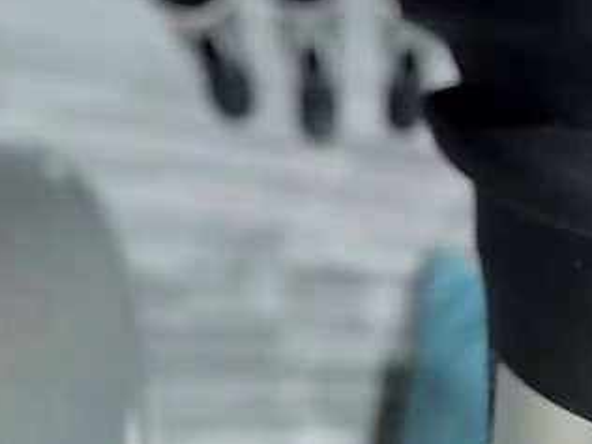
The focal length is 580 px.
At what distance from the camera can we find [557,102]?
7.0 centimetres

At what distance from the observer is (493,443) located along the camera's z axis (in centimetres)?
10.6

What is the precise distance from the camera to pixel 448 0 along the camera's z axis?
72mm

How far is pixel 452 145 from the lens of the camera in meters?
0.08

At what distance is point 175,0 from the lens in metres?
0.12

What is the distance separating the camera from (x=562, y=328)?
0.08 metres

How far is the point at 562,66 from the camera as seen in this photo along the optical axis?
6.6 cm

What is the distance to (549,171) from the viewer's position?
0.07 m

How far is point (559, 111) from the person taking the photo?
2.78 inches

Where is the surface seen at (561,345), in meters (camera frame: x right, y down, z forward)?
(0.041, 0.019, 0.085)

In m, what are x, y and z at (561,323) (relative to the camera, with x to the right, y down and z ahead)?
(0.040, 0.015, 0.083)

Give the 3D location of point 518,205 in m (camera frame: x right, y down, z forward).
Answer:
(0.030, -0.002, 0.075)
